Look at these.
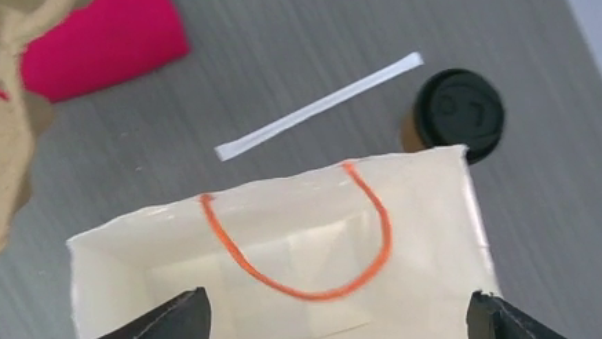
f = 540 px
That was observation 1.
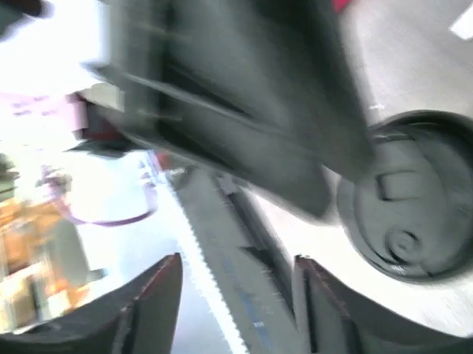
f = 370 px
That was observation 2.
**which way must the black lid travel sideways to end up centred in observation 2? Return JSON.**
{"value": "left"}

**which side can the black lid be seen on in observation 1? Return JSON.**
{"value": "right"}

